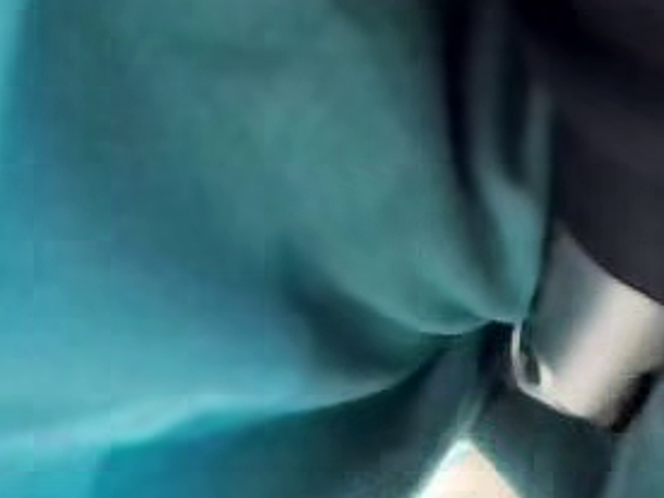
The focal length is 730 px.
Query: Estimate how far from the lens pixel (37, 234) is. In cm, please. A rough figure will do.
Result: 8 centimetres
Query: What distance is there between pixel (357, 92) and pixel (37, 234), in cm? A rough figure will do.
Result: 4 centimetres
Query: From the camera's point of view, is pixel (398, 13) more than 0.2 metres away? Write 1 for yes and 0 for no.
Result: 0
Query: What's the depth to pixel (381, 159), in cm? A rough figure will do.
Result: 8 centimetres
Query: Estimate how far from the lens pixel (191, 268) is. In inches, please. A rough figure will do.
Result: 3 inches
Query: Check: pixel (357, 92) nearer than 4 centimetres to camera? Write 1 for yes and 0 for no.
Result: 0
